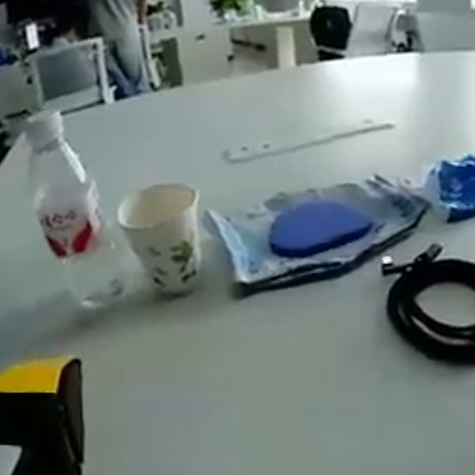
What's the span of the paper cup along its longest direction?
[A] 0.10 metres
[B] 0.06 metres
A
